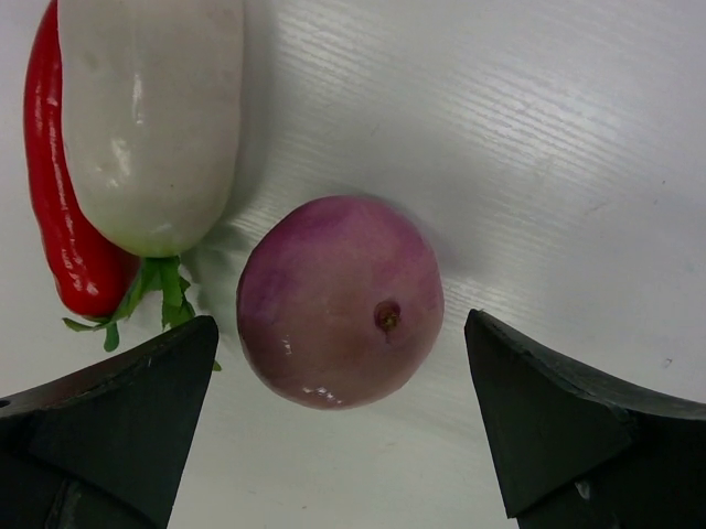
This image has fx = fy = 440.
- What's the remaining forward stroke to the white egg-shaped vegetable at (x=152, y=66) in centimeters?
- Approx. 5.6 cm.
- Exercise: find the lateral displacement from the fingertips to the white egg-shaped vegetable. Answer in centimeters.
- I'd say 5.9 cm to the left.
